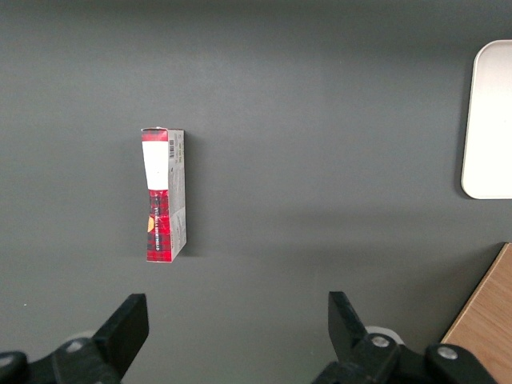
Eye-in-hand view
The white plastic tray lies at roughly 54.6cm from the camera.
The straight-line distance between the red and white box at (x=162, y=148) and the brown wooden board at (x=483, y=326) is 61.6cm.
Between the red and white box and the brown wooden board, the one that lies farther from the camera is the brown wooden board.
